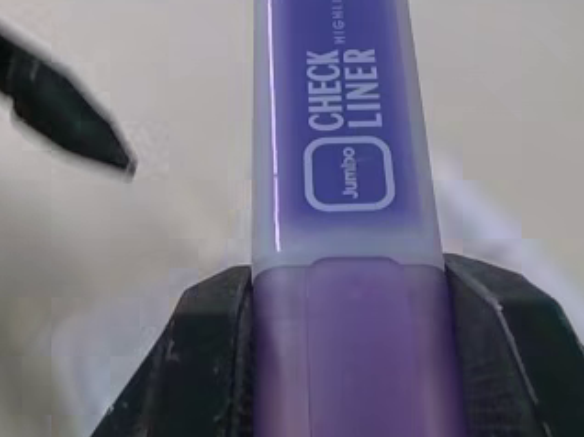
closest between the purple marker near x=344, y=230 and pixel x=63, y=87: purple marker near x=344, y=230
depth order pixel x=164, y=333 vs pixel x=322, y=147 - farther: pixel x=322, y=147
pixel x=164, y=333 / the purple marker near x=344, y=230 distance (cm): 2.7
pixel x=327, y=309 observed depth (cm): 8.7
